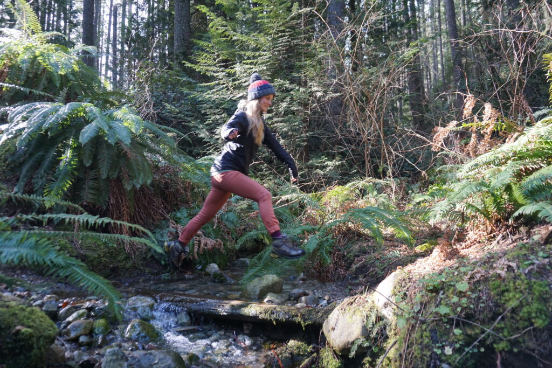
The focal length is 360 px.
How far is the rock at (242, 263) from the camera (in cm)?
587.1
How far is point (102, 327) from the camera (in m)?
3.350
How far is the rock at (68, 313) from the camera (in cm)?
348.0
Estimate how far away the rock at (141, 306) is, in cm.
390.4
